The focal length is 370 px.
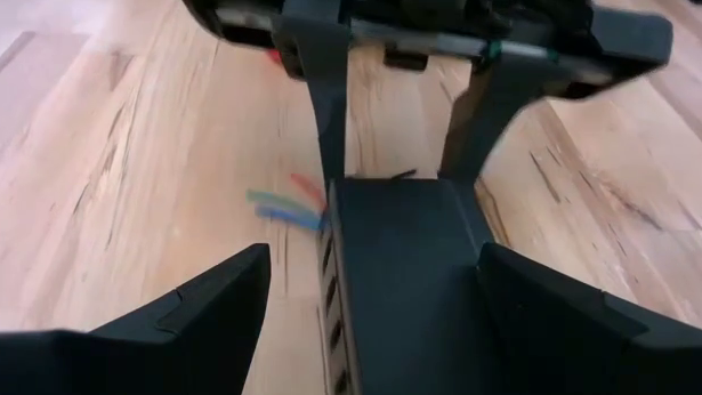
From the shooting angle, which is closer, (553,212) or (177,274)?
(177,274)

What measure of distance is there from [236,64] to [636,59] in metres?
0.190

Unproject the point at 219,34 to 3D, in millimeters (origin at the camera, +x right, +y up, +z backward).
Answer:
(-59, 73, -165)

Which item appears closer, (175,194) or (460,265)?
(460,265)

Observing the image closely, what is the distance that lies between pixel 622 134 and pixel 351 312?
0.609ft

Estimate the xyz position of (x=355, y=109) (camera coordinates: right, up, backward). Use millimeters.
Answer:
(2, 47, -198)

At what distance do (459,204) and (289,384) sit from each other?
86mm

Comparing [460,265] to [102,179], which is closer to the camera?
[460,265]

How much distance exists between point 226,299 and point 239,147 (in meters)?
0.112

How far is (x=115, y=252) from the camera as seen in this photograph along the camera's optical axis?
0.440ft

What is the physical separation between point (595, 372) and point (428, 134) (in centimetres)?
14.0

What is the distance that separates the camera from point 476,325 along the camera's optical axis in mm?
106

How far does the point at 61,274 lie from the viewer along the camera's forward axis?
0.127 metres

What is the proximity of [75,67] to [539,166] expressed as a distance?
0.248 meters

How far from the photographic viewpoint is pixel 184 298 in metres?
0.070

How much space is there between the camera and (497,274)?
0.098 m

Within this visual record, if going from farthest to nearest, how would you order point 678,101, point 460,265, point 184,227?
point 678,101
point 184,227
point 460,265

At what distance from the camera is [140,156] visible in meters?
0.163

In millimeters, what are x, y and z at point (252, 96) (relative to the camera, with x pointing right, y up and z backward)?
(-52, 53, -195)

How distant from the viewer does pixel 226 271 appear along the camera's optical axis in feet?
0.275

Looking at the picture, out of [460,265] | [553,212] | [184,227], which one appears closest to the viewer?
[460,265]

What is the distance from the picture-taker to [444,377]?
0.316 feet

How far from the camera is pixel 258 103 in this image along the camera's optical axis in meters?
0.192
